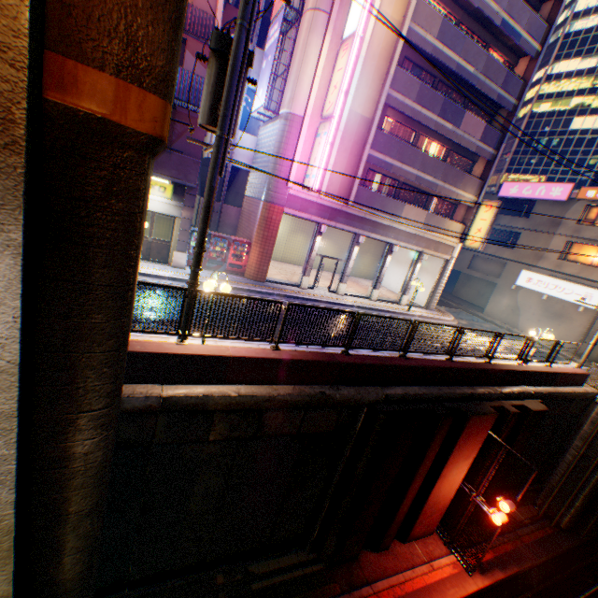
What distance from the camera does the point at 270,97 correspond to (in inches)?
711

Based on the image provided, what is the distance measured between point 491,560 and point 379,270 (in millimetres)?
15591

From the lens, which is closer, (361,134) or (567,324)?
(361,134)

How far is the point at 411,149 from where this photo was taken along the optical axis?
1823 centimetres

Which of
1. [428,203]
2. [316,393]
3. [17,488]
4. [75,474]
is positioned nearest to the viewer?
[17,488]

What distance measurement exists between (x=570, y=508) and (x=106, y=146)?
70.4ft

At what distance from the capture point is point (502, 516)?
33.4 ft

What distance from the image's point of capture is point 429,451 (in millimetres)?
9672

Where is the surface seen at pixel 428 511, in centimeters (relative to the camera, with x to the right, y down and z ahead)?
(488, 801, 1127)

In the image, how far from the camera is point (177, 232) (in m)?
15.3

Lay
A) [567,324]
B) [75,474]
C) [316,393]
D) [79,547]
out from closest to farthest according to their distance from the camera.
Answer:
[75,474] < [79,547] < [316,393] < [567,324]

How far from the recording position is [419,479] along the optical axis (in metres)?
10.1

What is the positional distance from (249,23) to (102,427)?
6.97 metres

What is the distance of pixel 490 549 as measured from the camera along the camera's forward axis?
12.1 metres

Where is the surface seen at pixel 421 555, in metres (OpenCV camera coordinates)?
(4.58, 9.56, 11.14)

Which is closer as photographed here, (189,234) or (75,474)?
(75,474)

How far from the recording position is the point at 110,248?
3.02 m

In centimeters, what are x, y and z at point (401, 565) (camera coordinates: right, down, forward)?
(362, 944, 1058)

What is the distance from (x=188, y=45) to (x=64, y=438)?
652 inches

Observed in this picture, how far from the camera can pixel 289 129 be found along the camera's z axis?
50.8 feet

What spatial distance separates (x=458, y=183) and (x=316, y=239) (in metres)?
11.0

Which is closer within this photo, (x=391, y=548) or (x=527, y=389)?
(x=391, y=548)

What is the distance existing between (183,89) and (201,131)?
1.71 m
